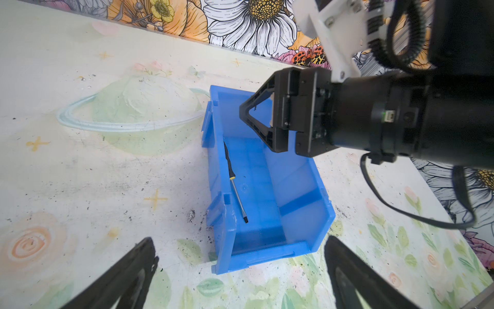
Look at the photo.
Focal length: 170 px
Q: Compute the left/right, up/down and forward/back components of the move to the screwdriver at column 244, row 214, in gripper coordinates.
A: right: 0.8 cm, down: 13.9 cm, forward: 15.9 cm
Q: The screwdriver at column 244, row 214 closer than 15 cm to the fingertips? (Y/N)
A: N
